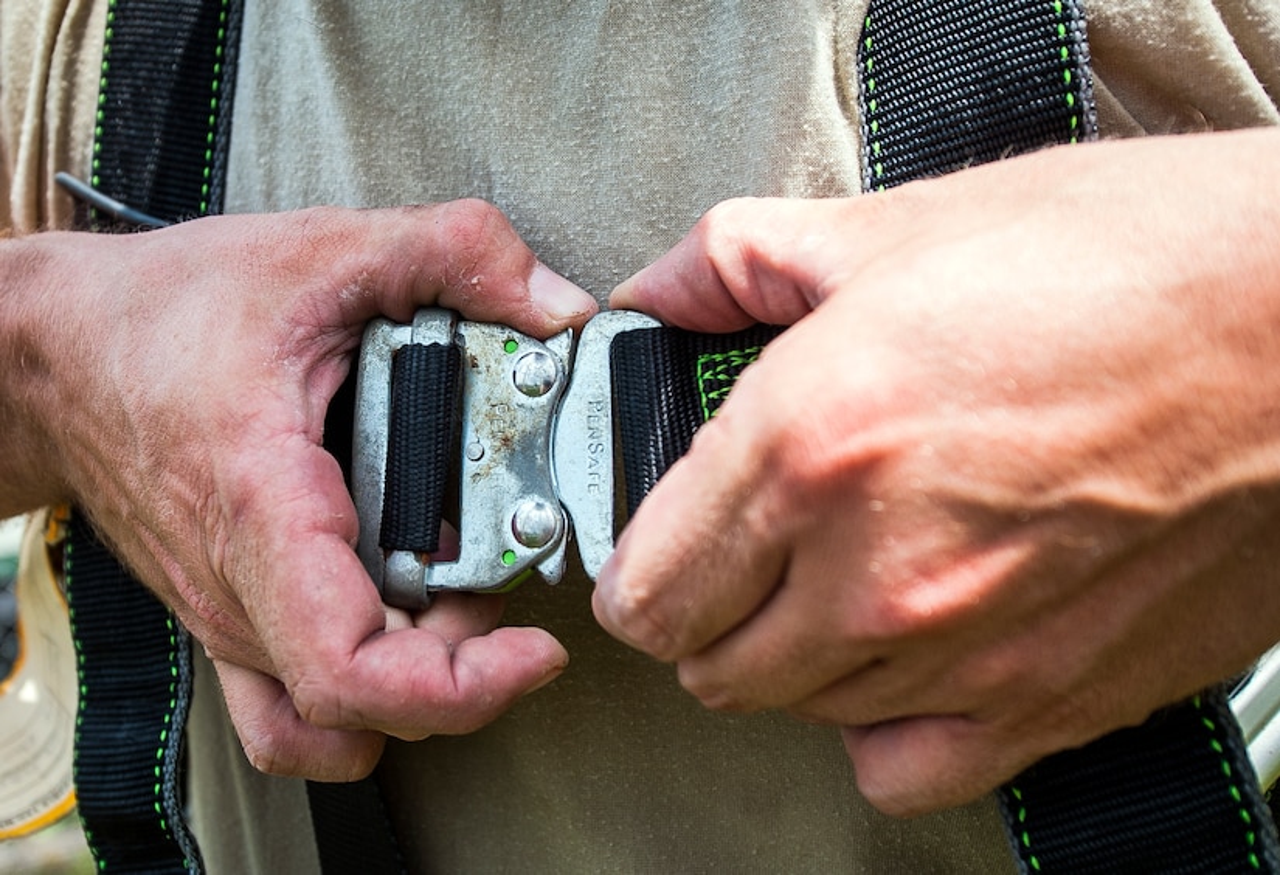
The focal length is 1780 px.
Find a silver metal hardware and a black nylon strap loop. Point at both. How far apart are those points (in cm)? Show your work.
Silver metal hardware: at (501, 452), depth ≈ 38.9 cm
Black nylon strap loop: at (419, 444), depth ≈ 38.6 cm
Difference in the image plane ≈ 1.8 cm
Depth difference = 38.9 - 38.6 = 0.3 cm
Total distance = √(difference in the image plane² + depth difference²) = √(1.8² + 0.3²) = 1.8 cm
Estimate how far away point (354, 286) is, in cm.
39.3
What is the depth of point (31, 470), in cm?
46.3
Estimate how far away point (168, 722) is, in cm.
44.9
